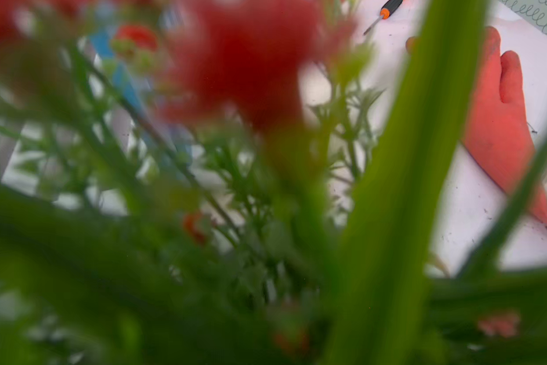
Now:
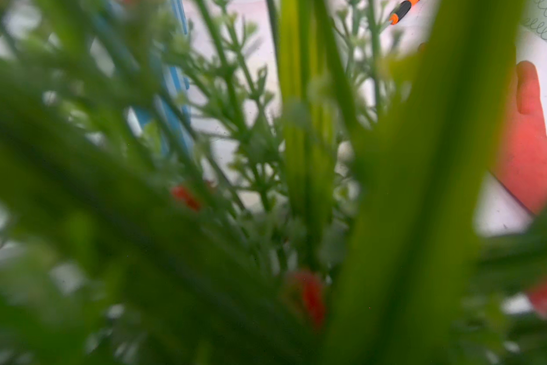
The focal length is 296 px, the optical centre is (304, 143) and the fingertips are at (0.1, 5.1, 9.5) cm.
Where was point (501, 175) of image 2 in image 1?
[481, 160]
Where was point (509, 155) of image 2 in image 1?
[488, 142]
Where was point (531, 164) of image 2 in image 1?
[509, 151]
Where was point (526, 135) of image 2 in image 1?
[505, 124]
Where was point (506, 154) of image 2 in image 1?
[486, 141]
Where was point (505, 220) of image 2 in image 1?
[484, 204]
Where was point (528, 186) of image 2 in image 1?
[505, 171]
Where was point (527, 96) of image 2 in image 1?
[510, 85]
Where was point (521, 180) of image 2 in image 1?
[499, 165]
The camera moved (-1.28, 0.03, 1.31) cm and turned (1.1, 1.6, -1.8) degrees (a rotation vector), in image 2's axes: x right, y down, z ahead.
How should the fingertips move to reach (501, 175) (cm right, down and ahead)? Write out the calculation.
Same point in image 1: (481, 160)
Lens distortion: small
Corrected for the turn = (481, 160) rotated by (-1.1, -1.6, 1.8) degrees = (470, 171)
Shift in x = 470 − 501 = -31 px
Pixels from centre = 470 − 304 = 166 px
Depth = (focal length × move right − pixels from centre × move ahead) ÷ shift = (296 × (-1.28) − 166 × 1.31) ÷ (-31) = (-378.88 − 217.46) ÷ (-31) = -596.34 ÷ (-31) = 19.2 cm
Right of the camera ≈ 12.8 cm
Down from the camera ≈ 1.9 cm
From the fingertips = (right, down, depth) − fingertips = (12.8, 1.9, 19.2) − (0.1, 5.1, 9.5) = (12.7, -3.2, 9.7) cm
Between the fingers? no
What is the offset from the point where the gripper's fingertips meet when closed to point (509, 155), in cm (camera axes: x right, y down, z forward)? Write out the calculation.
Same point in image 1: (488, 142)
Lens distortion: small
Corrected for the turn = (488, 142) rotated by (-1.1, -1.6, 1.8) degrees = (477, 153)
Shift in x = 477 − 509 = -32 px
Pixels from centre = 477 − 304 = 173 px
Depth = (focal length × move right − pixels from centre × move ahead) ÷ shift = (296 × (-1.28) − 173 × 1.31) ÷ (-32) = (-378.88 − 226.63) ÷ (-32) = -605.51 ÷ (-32) = 18.9 cm
Right of the camera = (x − centre x) × depth ÷ focal length = (509 − 304) × 18.9 ÷ 296 = 13.1 cm
Down from the camera = (y − centre y) × depth ÷ focal length = (155 − 143) × 18.9 ÷ 296 = 0.8 cm
From the fingertips = (right, down, depth) − fingertips = (13.1, 0.8, 18.9) − (0.1, 5.1, 9.5) = (13.0, -4.3, 9.4) cm
Between the fingers? no
